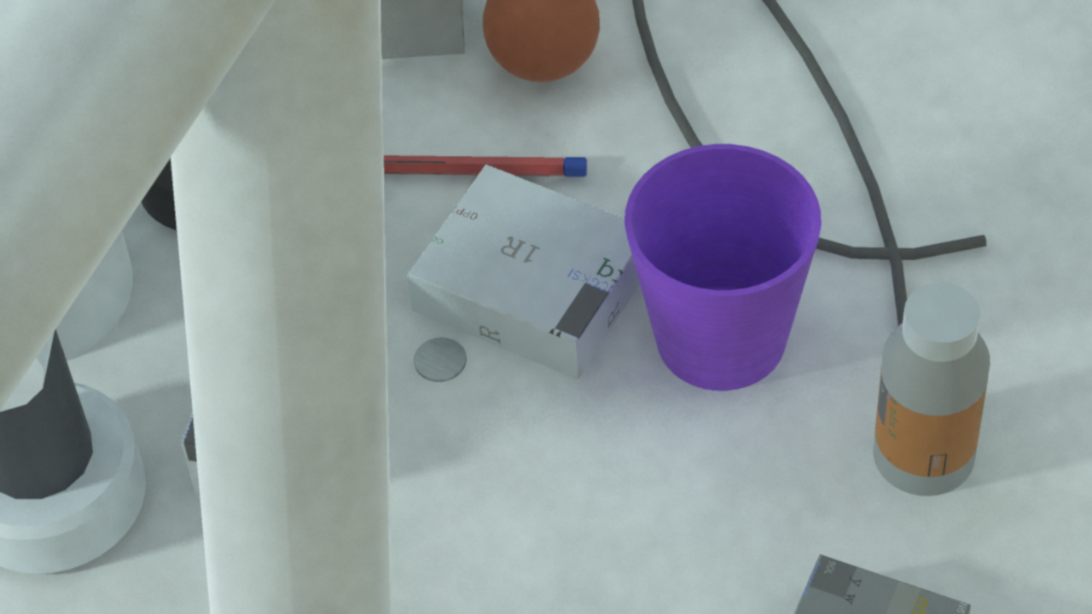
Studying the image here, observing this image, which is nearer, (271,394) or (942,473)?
(271,394)

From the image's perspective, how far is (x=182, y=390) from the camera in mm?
1127

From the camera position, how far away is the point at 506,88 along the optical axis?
48.34 inches

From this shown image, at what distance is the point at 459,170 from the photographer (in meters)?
1.190

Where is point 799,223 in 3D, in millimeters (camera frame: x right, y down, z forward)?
(109, -36, 1083)

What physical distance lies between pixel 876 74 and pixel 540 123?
0.165 meters

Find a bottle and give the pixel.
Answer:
(932, 392)

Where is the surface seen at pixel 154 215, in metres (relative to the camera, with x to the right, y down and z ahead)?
(-0.182, -0.043, 1.176)

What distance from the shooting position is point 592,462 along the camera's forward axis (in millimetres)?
1093

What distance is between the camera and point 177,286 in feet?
3.816

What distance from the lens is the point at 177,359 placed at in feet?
3.733

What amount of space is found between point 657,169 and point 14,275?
0.492 meters

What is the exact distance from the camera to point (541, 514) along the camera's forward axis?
1.078m

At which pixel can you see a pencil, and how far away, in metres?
(479, 162), 1.188 metres

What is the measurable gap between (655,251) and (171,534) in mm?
243

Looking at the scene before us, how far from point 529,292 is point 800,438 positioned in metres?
0.135

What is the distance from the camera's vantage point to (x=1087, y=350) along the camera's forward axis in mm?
1117

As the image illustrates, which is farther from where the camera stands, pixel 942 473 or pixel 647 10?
pixel 647 10

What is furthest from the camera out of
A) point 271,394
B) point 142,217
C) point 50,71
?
point 142,217
